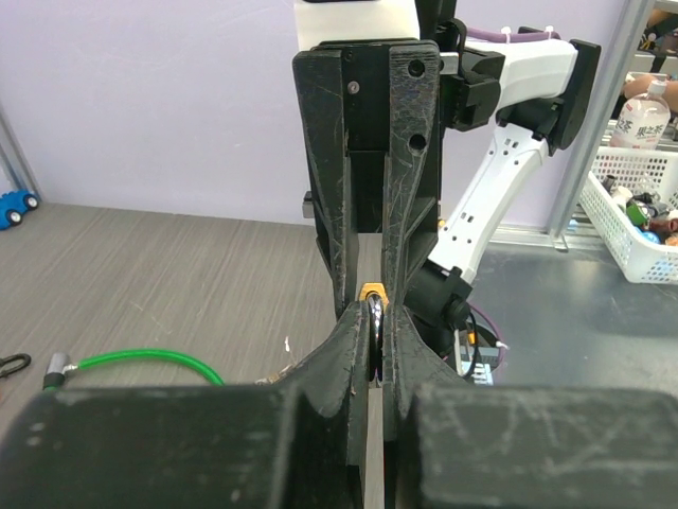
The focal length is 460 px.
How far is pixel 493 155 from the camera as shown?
1.773 ft

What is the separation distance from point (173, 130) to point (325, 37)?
67.8 centimetres

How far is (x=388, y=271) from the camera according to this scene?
19.1 centimetres

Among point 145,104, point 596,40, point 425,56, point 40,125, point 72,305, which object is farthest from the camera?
point 40,125

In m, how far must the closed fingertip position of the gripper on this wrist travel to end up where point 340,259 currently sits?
0.050

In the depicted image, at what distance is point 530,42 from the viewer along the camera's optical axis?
43.7 cm

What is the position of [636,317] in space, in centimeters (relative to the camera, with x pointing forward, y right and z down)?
(67.8, 46.9, 10.0)

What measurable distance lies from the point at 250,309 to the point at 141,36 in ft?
1.494

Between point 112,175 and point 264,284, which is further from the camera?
point 112,175

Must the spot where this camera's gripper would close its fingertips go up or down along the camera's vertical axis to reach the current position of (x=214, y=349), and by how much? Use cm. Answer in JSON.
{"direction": "down", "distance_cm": 11.1}

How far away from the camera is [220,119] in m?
0.802

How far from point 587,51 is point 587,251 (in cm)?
45.0

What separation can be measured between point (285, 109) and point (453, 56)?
516 millimetres

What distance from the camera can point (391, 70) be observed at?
0.202m

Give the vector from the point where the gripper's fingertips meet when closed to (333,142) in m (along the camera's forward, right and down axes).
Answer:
(0.059, -0.013, -0.069)

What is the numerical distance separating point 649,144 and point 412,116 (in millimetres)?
966

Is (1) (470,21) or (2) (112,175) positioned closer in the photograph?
(1) (470,21)

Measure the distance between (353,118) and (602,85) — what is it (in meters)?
0.622

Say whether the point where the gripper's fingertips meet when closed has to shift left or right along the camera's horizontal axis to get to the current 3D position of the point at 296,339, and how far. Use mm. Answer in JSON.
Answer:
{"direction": "left", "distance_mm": 70}

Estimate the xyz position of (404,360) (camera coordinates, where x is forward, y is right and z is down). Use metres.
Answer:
(0.094, 0.014, 0.022)

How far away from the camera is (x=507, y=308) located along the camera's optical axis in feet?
2.285

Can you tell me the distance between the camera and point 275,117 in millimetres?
786

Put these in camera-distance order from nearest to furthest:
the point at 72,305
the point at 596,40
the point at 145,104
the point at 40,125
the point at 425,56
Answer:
the point at 425,56, the point at 596,40, the point at 72,305, the point at 145,104, the point at 40,125

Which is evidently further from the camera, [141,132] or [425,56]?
[141,132]

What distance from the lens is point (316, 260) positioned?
0.790 metres

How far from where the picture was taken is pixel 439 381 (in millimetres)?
83

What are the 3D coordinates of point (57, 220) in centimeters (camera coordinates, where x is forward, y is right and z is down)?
(87.4, -50.6, -6.2)
